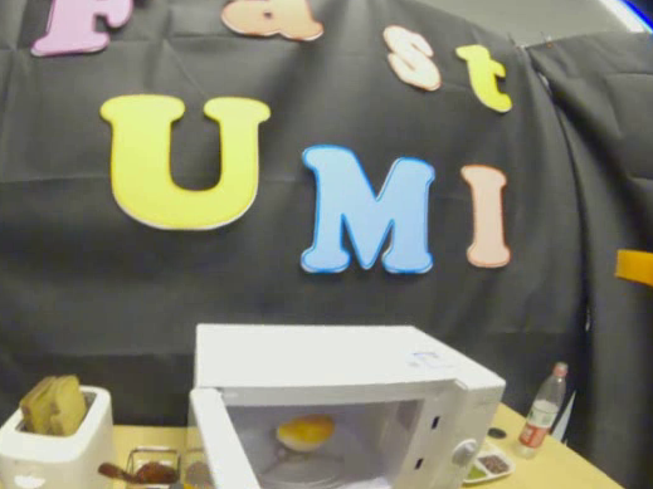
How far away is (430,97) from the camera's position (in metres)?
1.045

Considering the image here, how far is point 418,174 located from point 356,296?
38.2cm

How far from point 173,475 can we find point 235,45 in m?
0.984

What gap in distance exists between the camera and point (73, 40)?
692mm

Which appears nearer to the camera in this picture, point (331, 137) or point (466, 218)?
point (331, 137)

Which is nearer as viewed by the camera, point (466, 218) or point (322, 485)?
point (322, 485)

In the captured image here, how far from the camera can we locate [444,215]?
1056 mm

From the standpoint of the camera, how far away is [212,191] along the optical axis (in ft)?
2.604

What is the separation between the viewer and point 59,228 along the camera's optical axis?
64.6 centimetres

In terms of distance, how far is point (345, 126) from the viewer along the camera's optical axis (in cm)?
94.2

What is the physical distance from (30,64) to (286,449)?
3.402 feet

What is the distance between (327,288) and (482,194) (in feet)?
1.899

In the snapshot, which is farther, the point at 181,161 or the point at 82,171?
the point at 181,161

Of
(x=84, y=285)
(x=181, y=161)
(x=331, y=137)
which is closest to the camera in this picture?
(x=84, y=285)

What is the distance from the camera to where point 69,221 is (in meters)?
0.656

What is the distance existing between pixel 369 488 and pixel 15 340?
739 millimetres

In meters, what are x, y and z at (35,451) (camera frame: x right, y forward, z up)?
(-0.328, 0.323, -0.282)

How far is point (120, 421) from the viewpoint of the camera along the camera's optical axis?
0.685m

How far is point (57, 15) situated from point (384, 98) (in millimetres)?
825

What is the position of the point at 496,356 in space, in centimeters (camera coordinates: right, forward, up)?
(55.1, 112.5, -33.8)

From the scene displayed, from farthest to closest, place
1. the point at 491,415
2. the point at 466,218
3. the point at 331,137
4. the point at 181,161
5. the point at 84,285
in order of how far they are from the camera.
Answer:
the point at 466,218
the point at 331,137
the point at 181,161
the point at 84,285
the point at 491,415

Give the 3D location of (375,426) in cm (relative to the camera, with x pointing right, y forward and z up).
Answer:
(11.1, 64.9, -34.9)

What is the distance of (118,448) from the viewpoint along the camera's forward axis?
1.912ft
